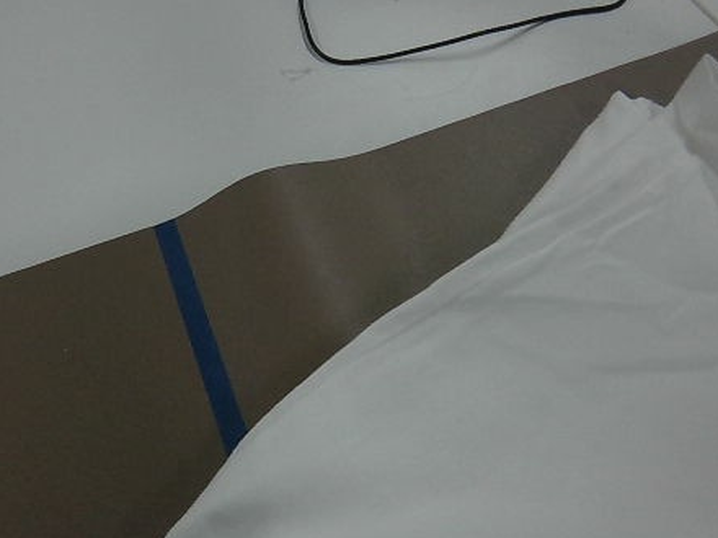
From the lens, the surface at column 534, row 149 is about 36cm away.
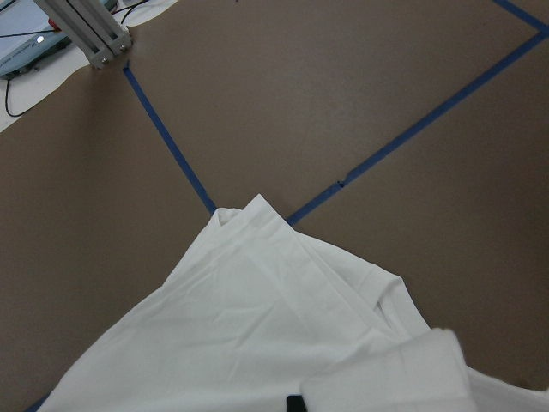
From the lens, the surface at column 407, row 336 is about 34cm away.
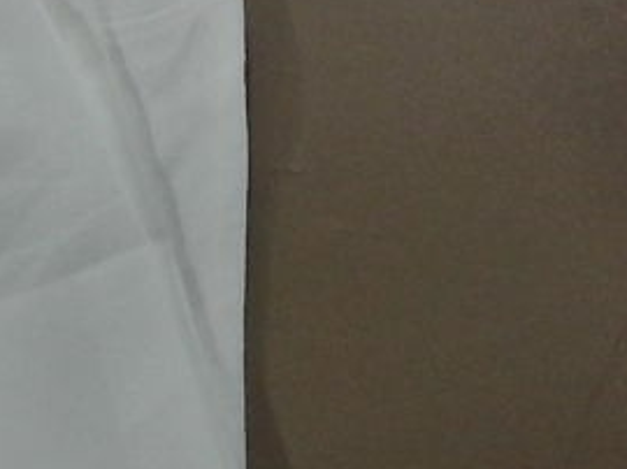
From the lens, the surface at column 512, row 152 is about 25cm away.
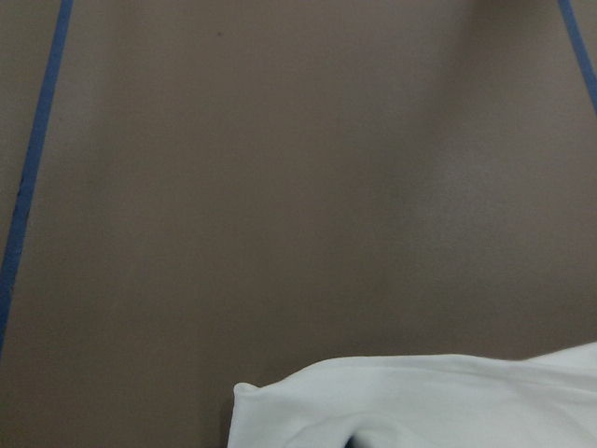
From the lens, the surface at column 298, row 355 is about 25cm away.
